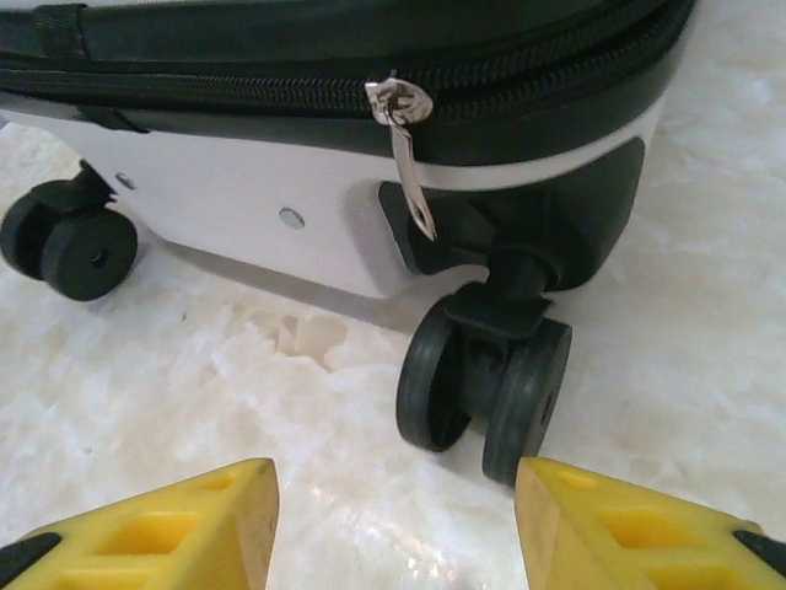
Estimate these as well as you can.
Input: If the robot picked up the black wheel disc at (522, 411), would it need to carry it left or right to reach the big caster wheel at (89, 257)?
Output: Left
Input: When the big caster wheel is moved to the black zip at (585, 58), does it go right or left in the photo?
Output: Right
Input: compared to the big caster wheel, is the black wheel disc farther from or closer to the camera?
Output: Closer
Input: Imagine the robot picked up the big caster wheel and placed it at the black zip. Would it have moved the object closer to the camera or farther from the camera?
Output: Closer
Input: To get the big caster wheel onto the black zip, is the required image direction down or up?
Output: Up
